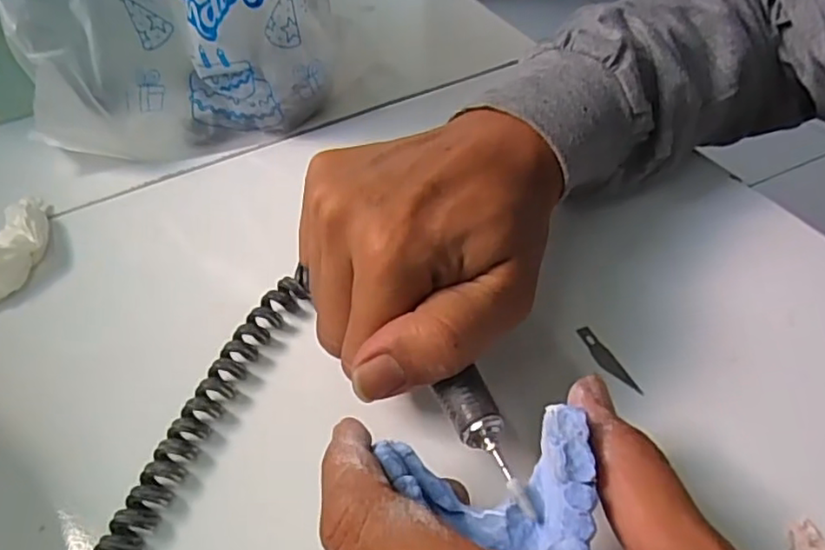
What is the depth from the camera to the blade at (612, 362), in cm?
26.6
